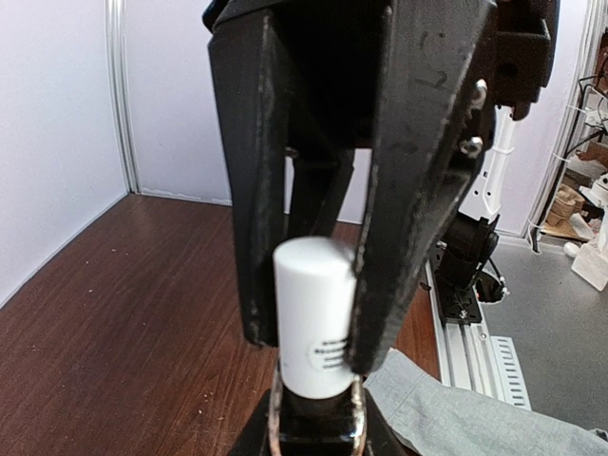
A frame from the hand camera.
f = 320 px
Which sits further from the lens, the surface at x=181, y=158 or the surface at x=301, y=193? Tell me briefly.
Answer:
I think the surface at x=181, y=158.
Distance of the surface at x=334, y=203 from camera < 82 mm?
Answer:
No.
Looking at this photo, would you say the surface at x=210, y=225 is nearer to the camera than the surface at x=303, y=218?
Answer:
No.
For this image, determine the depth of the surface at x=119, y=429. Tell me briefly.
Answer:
Around 266 mm.
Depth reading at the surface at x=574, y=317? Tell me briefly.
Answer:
The surface at x=574, y=317 sits about 439 mm away.
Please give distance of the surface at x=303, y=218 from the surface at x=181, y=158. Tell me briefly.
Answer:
Somewhere around 706 mm.
